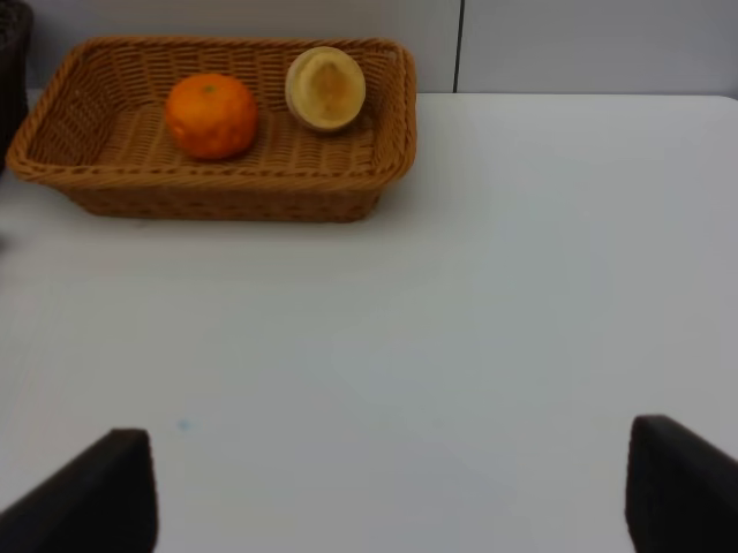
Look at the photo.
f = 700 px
**Compare the depth of the surface at (x=544, y=122) and the orange-tan basket near (x=231, y=196); which is closer to the camera?**
the orange-tan basket near (x=231, y=196)

**How much distance separates the camera from the surface at (x=40, y=427)?**
17.7in

**Give an estimate of the distance between the surface at (x=40, y=427) and the orange-tan basket near (x=231, y=196).**
8.6in

**Give me the depth of the surface at (x=270, y=281).**
21.5in

**Which is nearer to us in this shot, the surface at (x=233, y=346) or the surface at (x=301, y=210)?**
the surface at (x=233, y=346)

**Looking at this photo, what's the depth of the surface at (x=119, y=294)?**
21.0in

